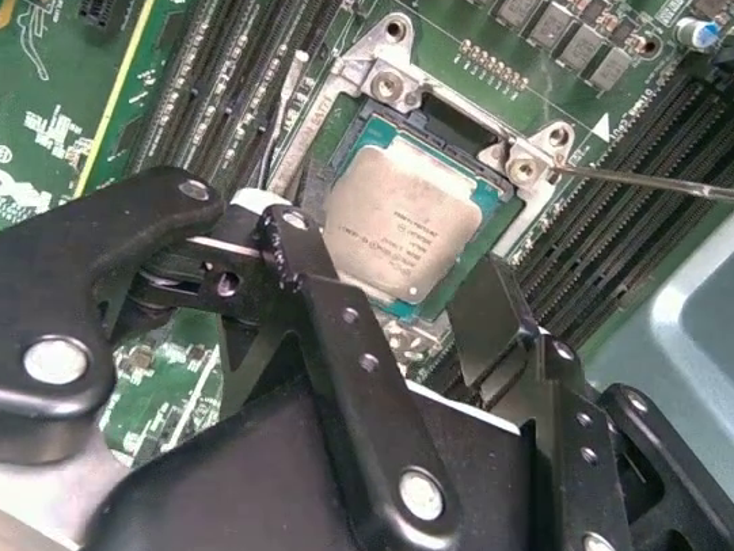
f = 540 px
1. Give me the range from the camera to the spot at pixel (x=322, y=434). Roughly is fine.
About 0.07 metres
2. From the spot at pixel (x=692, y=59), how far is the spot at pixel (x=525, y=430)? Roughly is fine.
About 0.12 metres
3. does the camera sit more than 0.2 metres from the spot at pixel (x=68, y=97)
No
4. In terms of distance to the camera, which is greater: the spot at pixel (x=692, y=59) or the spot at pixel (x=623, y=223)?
The spot at pixel (x=623, y=223)
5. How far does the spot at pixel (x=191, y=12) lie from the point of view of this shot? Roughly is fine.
About 0.14 metres
